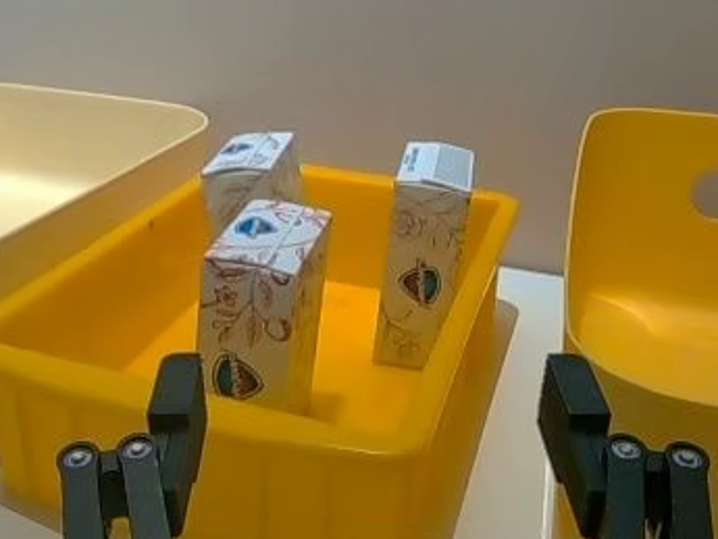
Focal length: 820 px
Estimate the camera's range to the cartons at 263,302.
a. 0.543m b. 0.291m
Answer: b
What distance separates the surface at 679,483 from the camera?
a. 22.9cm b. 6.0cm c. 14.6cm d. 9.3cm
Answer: c
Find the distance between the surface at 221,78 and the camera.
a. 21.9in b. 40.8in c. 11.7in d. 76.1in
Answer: a
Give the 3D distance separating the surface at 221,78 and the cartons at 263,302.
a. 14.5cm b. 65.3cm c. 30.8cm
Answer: c
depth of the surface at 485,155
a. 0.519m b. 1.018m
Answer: a
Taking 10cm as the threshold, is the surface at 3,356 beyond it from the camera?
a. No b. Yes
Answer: b
